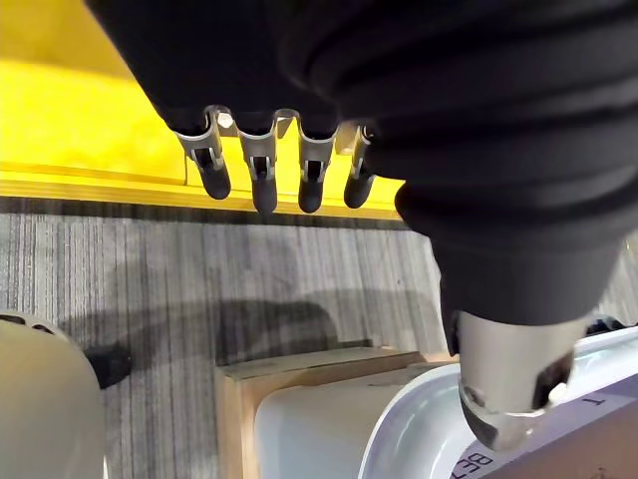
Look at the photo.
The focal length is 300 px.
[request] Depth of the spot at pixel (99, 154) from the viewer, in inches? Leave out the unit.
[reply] 12.8
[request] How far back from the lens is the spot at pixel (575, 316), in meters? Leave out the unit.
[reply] 0.064
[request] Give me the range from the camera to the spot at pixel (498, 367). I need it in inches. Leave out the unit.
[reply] 3.2
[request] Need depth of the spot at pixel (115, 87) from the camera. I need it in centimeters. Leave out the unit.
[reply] 34.3
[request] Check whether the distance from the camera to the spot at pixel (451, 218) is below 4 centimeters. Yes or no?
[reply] No.
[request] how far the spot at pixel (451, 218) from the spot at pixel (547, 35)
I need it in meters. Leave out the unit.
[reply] 0.032
